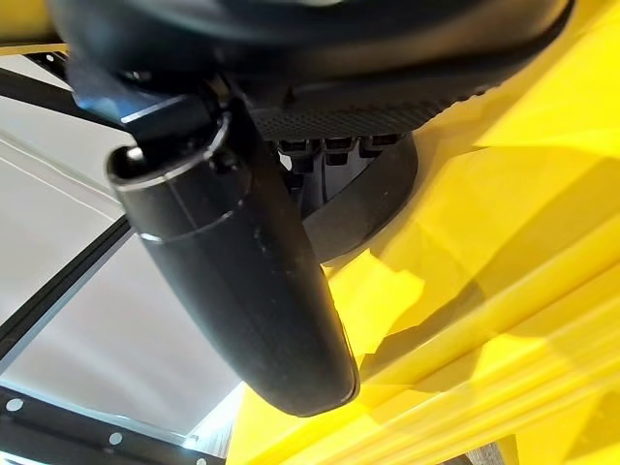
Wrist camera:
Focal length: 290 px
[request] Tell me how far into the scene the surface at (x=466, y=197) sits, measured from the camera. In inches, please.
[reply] 4.9
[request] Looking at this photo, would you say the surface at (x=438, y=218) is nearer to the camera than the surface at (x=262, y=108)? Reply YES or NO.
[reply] NO.
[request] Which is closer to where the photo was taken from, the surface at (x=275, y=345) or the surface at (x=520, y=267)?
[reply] surface at (x=275, y=345)
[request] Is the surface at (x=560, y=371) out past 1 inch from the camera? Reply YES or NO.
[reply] YES.
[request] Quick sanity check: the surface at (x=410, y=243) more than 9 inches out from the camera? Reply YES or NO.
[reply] NO.
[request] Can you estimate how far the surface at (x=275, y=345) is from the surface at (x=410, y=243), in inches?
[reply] 3.7
